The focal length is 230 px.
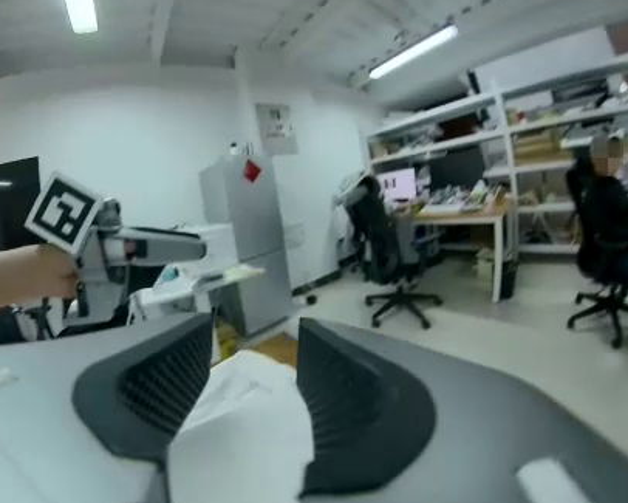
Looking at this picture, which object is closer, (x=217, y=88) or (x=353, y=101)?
(x=217, y=88)

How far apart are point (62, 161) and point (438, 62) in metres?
4.24

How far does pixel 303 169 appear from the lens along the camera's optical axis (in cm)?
233.2

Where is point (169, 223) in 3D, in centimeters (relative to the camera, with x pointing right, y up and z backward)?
(-117.3, 19.7, -163.2)

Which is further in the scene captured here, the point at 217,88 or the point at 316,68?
the point at 316,68

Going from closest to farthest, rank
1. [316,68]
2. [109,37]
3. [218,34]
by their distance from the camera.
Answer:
[109,37]
[218,34]
[316,68]

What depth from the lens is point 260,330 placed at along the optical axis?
69.67 inches

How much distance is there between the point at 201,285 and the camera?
39.60 inches

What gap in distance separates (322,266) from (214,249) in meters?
1.54

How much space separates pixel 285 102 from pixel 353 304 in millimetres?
2135

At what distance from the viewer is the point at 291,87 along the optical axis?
217.9cm

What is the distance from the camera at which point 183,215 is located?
5.568ft

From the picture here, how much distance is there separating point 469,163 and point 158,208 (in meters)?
2.73

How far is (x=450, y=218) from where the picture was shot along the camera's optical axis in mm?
1674

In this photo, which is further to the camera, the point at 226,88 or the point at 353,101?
the point at 353,101

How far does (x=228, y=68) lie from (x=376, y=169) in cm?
215.3

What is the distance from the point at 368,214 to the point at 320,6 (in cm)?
205.3

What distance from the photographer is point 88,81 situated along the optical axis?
100.7 centimetres

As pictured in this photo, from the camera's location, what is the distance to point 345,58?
2346 millimetres

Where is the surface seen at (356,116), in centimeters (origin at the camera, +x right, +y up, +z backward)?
(65.0, 180.2, -285.2)

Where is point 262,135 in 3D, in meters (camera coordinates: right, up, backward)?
(-0.477, 1.124, -2.007)

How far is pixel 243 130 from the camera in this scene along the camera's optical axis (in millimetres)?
1948

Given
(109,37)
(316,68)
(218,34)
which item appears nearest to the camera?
(109,37)
